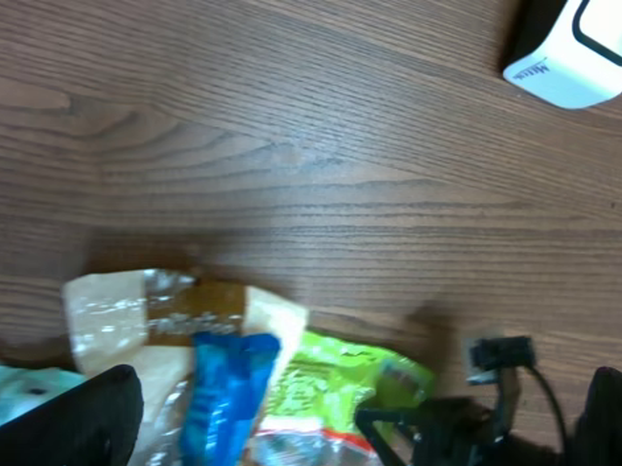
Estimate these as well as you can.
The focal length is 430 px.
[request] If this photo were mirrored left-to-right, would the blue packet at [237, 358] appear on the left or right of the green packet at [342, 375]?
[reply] Right
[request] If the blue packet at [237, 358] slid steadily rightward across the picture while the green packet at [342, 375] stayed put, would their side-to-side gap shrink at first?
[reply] Yes
